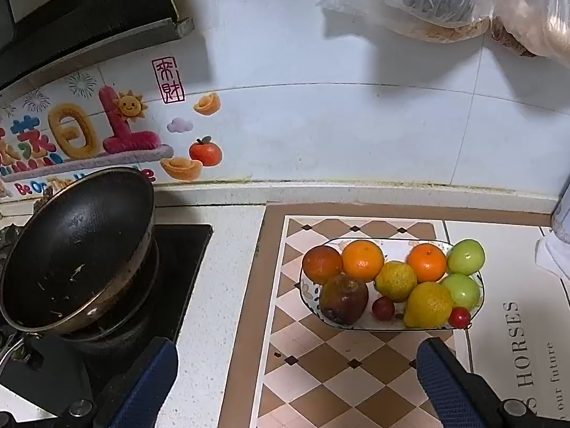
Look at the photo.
To centre the black wok in the photo, should the camera be panned right or left? Format: JSON
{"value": "left"}
Suppose the image is mirrored across its horizontal midline. Is the black wok then left or right of centre? Format: JSON
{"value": "left"}
